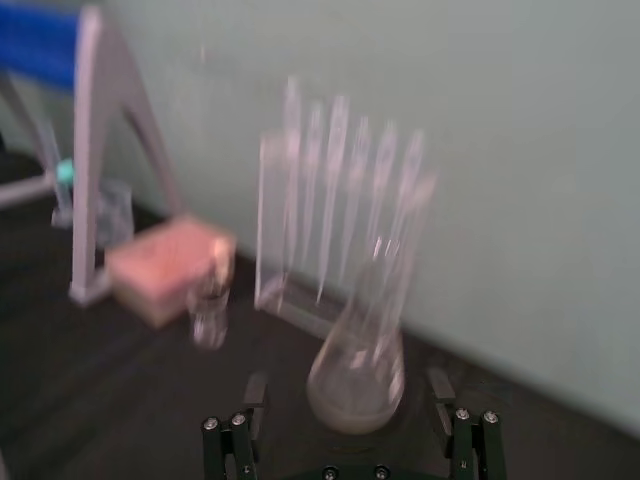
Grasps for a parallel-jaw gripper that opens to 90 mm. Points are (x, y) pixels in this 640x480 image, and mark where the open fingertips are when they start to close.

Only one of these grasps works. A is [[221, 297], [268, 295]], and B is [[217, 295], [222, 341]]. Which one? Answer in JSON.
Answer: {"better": "B", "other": "misses"}

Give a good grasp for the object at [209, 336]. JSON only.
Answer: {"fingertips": [[179, 321], [239, 314]]}

